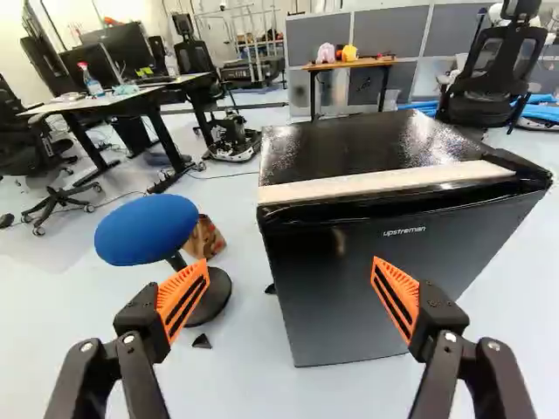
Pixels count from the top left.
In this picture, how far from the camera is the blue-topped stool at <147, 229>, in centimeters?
61.1 cm.

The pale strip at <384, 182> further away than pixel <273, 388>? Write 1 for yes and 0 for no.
0

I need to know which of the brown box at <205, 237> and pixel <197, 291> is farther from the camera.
The brown box at <205, 237>.

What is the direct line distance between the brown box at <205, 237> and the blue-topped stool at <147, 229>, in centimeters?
56.6 cm.

